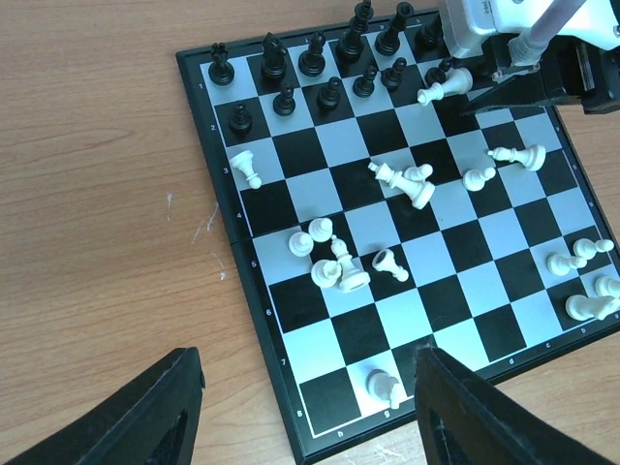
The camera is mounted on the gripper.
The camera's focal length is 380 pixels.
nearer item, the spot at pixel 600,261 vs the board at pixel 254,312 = board at pixel 254,312
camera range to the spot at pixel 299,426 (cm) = 22.8
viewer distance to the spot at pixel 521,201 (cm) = 28.2
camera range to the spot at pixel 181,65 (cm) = 26.3
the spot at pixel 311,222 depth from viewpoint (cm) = 24.9
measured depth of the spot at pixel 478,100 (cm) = 26.3
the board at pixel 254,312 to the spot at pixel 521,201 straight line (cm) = 21.3
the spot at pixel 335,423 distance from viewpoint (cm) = 23.1
